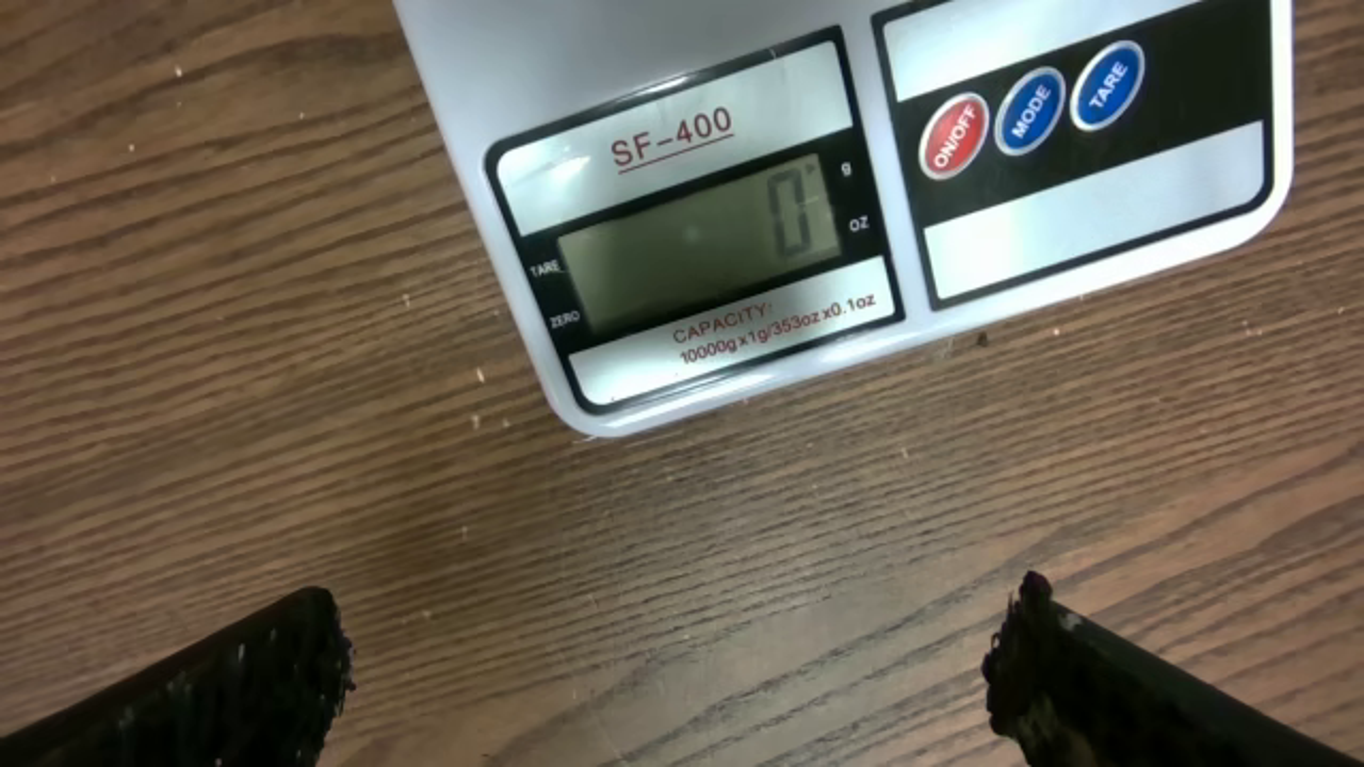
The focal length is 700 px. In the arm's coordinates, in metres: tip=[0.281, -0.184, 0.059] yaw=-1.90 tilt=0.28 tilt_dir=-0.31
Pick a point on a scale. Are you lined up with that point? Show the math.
Scale: at (789, 182)
Where the gripper would land: (682, 478)
Offset right in the image ≈ 0.019 m
Offset up in the image ≈ 0.065 m
Image right, in the arm's axes = (cos(yaw), sin(yaw)) = (cos(-1.90), sin(-1.90)) = (-0.323, -0.946)
Image up, in the arm's axes = (-sin(yaw), cos(yaw)) = (0.946, -0.323)
Move = offset right × image right + offset up × image up = 0.019 × (-0.323, -0.946) + 0.065 × (0.946, -0.323) = (0.055, -0.039) m
New position = tip + move = (0.281, -0.184) + (0.055, -0.039) = (0.336, -0.223) m
Distance to move = √(0.055² + (-0.039)²) = 0.067 m
Lined up (within 0.02 m)? 0.067 ≥ 0.02, so no
